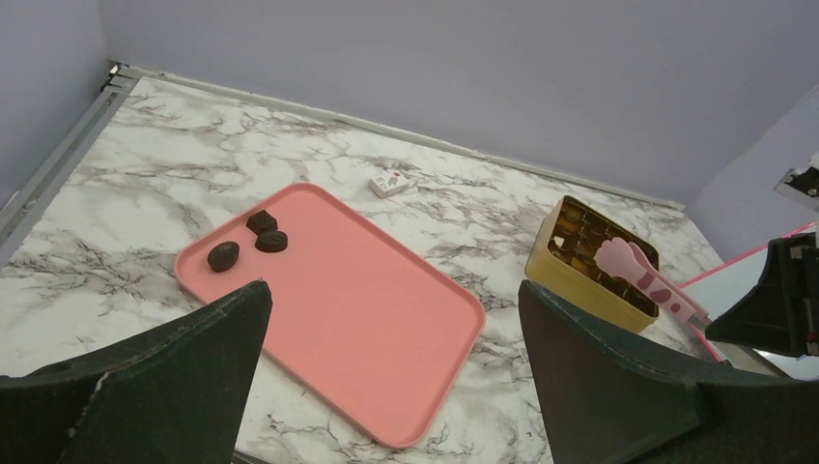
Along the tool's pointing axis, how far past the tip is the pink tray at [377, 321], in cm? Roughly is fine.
about 15 centimetres
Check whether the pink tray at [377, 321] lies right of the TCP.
no
